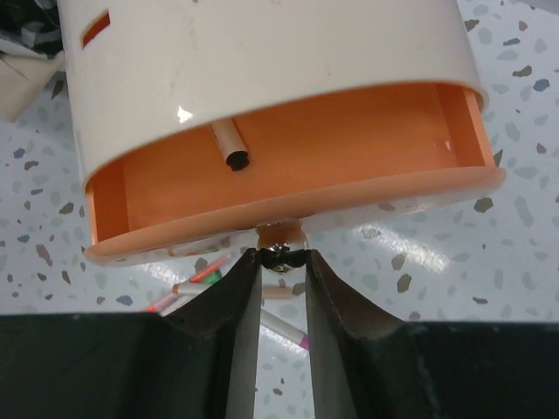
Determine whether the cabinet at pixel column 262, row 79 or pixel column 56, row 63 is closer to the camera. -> cabinet at pixel column 262, row 79
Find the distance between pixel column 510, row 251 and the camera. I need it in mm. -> 339
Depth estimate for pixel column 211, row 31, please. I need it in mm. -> 120
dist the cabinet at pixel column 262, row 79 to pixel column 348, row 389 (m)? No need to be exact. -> 0.10
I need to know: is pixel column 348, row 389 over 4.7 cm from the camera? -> Yes.
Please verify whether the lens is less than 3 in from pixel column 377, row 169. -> No.
